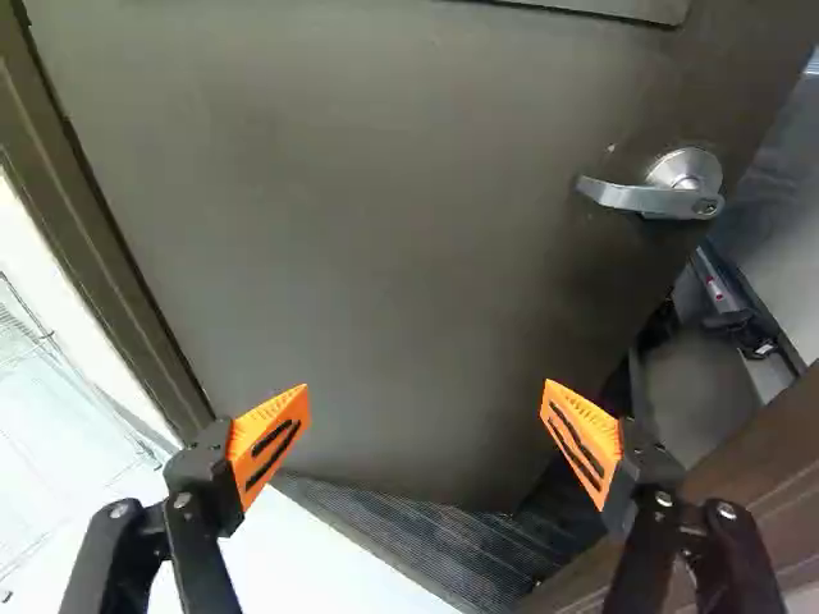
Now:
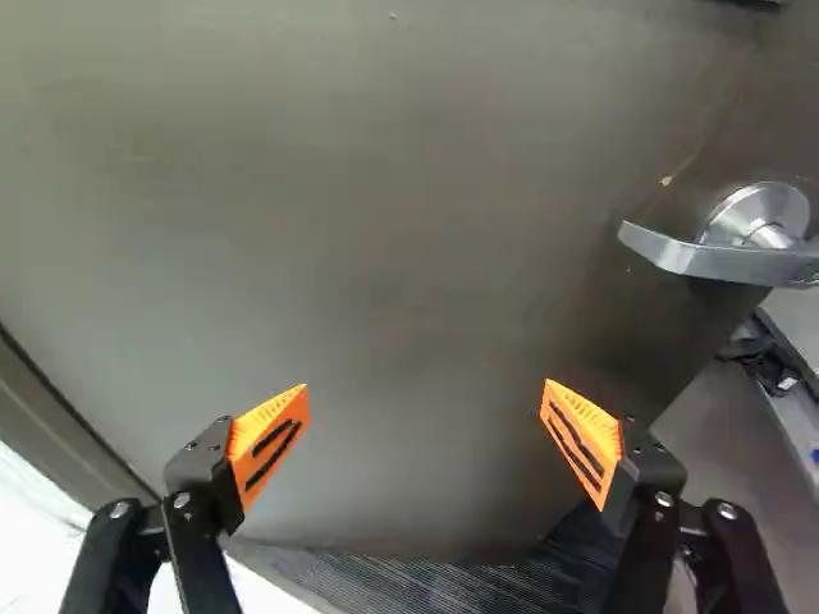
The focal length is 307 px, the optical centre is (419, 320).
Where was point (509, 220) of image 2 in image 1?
[502, 176]
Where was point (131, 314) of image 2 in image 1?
[230, 244]
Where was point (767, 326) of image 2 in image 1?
[754, 303]
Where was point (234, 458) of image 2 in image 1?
on the gripper
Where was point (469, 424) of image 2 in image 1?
[471, 352]
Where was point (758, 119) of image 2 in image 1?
[675, 103]
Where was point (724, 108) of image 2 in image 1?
[649, 95]
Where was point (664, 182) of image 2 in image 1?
[610, 149]
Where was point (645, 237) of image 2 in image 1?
[593, 186]
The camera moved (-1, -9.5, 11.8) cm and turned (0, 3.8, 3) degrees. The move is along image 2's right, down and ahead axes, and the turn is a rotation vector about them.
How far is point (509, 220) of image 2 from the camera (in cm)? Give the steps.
Match in image 1: (502, 176)
Lens distortion: small
With the camera's turn undone = (502, 176) rotated by (0, -3.8, -3) degrees = (473, 175)
Parallax in y = 175 - 220 = -45 px
Pixels from centre = 175 - 320 = -145 px
Depth = (focal length · move down - pixels from centre · move ahead) / parallax = (307 · (-9.5) - (-145) · 11.8) / (-45) = (-2916.5 - (-1711)) / (-45) = -1205.5 / (-45) = 26.8 cm
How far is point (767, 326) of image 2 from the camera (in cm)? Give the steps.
Match in image 1: (754, 303)
Lens distortion: too large to triangulate
Estimated depth ≈ 66.1 cm
